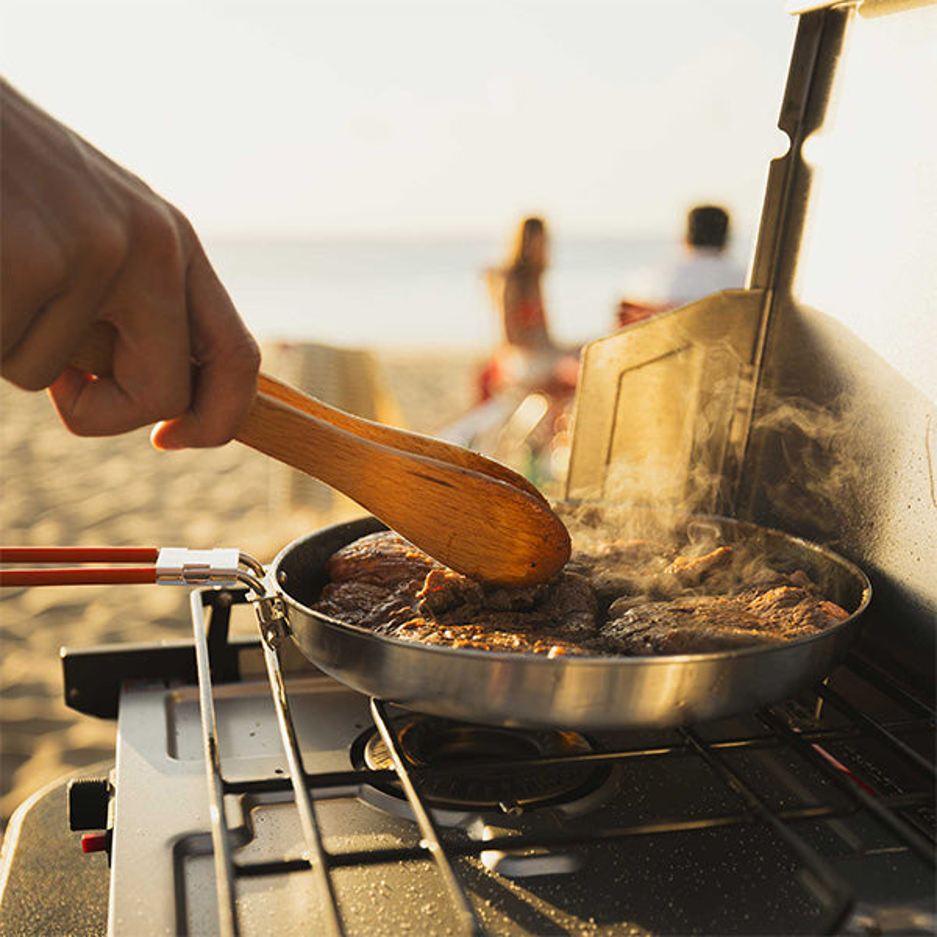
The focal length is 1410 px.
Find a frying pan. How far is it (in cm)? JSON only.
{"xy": [572, 675], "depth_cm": 48.5}
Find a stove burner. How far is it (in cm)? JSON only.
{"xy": [489, 776], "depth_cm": 55.2}
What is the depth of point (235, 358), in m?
0.49
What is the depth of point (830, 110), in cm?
62.2
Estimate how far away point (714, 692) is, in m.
0.50
